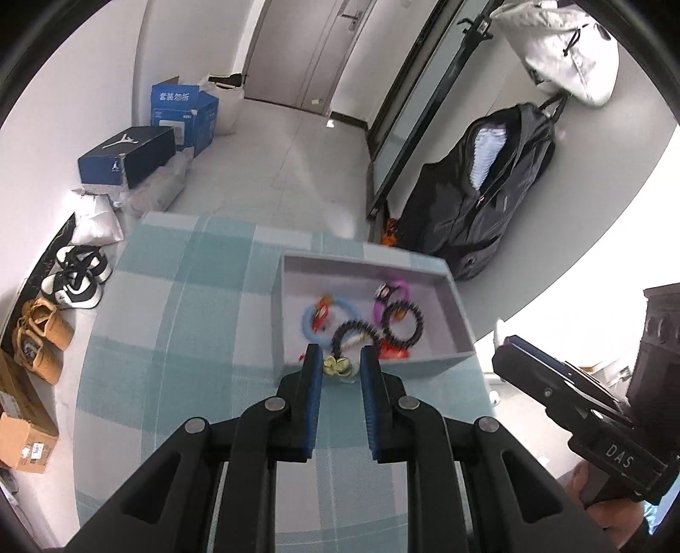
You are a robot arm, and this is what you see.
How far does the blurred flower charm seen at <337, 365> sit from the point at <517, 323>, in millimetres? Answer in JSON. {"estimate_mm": 481}
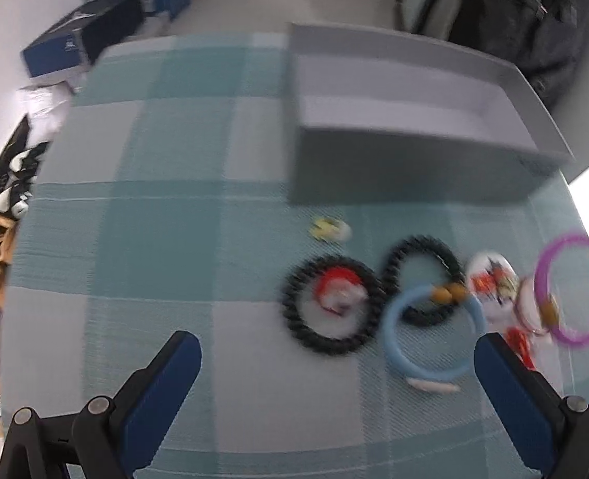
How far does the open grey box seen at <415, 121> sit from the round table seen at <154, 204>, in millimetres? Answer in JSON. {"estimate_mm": 187}
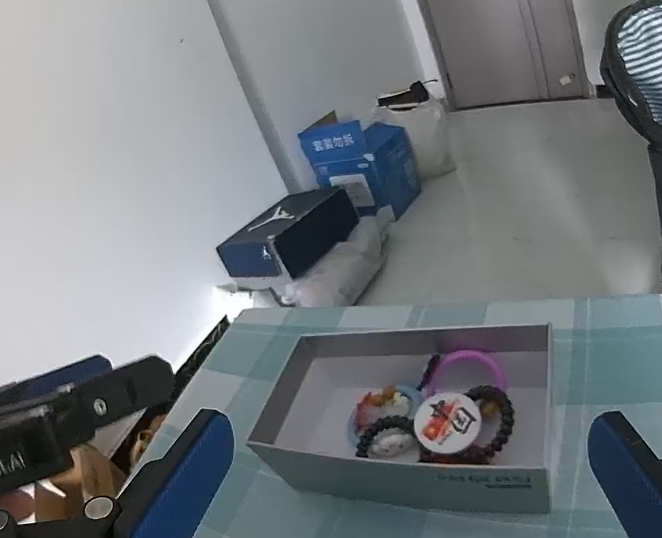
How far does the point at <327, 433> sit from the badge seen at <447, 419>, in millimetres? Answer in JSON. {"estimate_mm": 101}
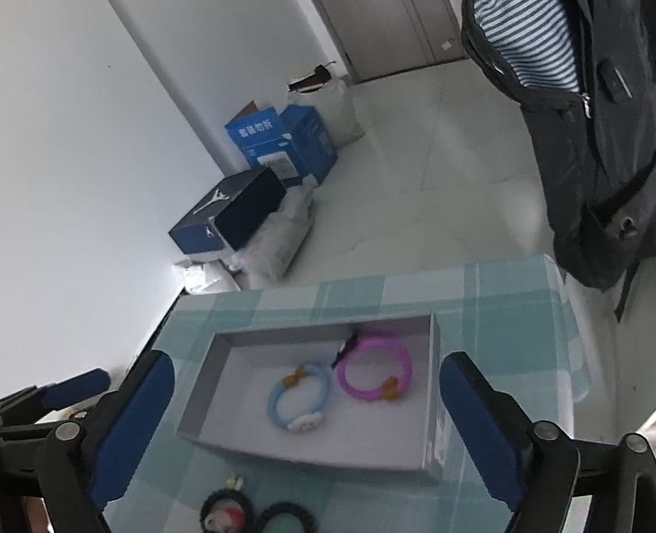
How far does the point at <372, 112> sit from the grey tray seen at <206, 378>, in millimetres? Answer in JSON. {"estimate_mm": 1785}
